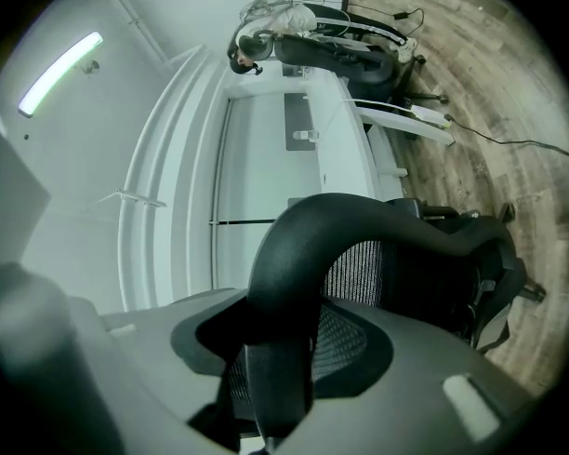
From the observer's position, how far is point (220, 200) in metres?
1.304

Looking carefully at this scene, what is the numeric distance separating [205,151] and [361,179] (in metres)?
1.466

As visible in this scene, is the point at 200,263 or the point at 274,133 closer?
the point at 200,263

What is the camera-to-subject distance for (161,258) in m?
0.930

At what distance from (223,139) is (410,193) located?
191.7 centimetres

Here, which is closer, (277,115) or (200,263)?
(200,263)

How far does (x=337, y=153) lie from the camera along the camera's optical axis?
57.4cm

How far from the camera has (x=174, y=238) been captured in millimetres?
1000

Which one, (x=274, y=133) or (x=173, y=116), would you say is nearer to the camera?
(x=173, y=116)

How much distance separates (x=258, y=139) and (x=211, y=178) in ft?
2.119

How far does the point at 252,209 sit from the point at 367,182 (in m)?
1.052

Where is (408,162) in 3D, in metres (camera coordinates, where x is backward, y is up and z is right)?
(-0.841, 0.510, 0.987)

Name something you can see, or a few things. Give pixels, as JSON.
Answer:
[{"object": "bar", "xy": [293, 244]}]

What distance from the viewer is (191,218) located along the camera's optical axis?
3.620ft

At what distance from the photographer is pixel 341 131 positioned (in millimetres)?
475

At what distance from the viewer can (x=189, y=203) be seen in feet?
3.706

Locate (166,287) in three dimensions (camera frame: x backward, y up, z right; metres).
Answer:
(-0.923, -0.505, -0.981)

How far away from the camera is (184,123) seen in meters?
1.059
